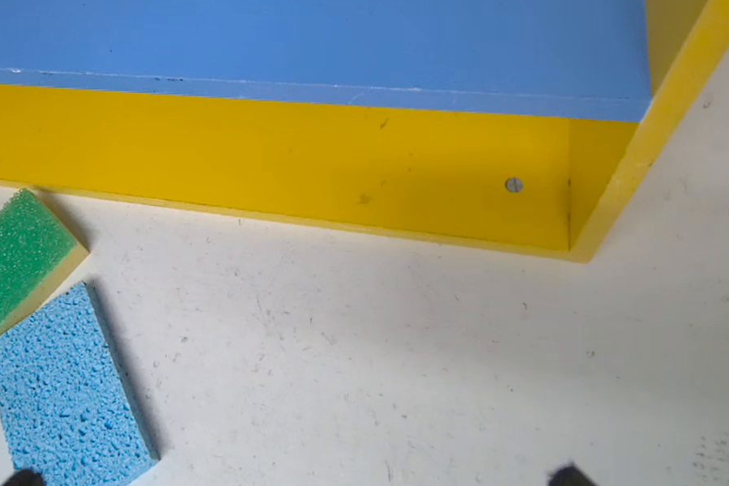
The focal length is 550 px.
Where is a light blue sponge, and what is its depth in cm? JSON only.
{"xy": [75, 436], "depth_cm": 31.4}
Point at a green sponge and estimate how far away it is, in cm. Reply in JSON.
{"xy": [10, 266], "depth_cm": 37.0}
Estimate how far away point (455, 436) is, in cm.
28.5
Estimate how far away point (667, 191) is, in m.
0.316
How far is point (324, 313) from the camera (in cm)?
32.9
